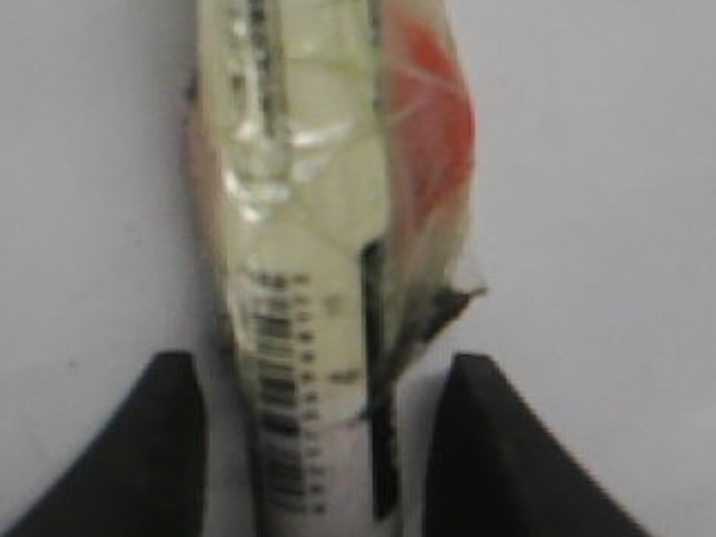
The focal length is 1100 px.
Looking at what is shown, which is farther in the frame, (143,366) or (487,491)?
(143,366)

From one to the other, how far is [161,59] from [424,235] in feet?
0.107

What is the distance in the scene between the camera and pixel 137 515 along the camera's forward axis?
84mm

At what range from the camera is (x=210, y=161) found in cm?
9.5

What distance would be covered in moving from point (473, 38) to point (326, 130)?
3.2cm

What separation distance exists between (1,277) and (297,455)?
0.125ft

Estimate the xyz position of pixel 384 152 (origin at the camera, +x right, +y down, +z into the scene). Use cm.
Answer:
(0.2, -1.0, 9.3)

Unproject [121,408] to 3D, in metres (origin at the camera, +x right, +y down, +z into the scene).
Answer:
(-0.021, 0.012, 0.100)

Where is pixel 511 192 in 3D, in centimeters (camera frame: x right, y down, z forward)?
(1.7, -0.8, 12.2)

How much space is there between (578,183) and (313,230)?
0.137 ft

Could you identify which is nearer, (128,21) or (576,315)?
(128,21)

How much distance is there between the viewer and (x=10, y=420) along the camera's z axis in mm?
120

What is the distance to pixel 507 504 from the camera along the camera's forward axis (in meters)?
0.088

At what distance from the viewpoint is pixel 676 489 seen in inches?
5.42

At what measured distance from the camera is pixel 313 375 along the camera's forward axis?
97mm

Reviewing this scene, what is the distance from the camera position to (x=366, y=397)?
10.0cm

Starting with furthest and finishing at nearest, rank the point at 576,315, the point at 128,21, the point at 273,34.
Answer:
1. the point at 576,315
2. the point at 128,21
3. the point at 273,34

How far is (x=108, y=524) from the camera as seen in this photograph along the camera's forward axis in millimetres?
82

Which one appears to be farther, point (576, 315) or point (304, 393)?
point (576, 315)

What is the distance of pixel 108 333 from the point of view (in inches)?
4.63

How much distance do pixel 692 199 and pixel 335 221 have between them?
0.051 m

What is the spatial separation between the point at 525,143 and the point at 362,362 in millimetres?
36

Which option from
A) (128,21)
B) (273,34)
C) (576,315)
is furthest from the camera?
(576,315)
